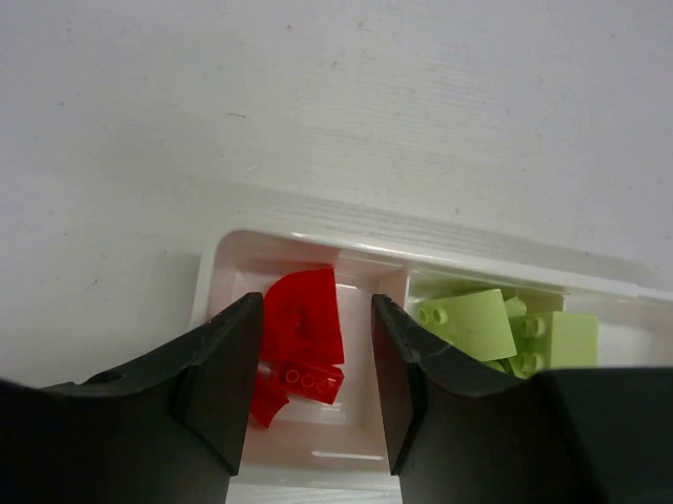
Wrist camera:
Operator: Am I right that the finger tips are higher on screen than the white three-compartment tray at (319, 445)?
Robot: yes
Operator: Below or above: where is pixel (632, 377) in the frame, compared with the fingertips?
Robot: below
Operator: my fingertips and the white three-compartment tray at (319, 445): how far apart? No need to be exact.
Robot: 7 centimeters
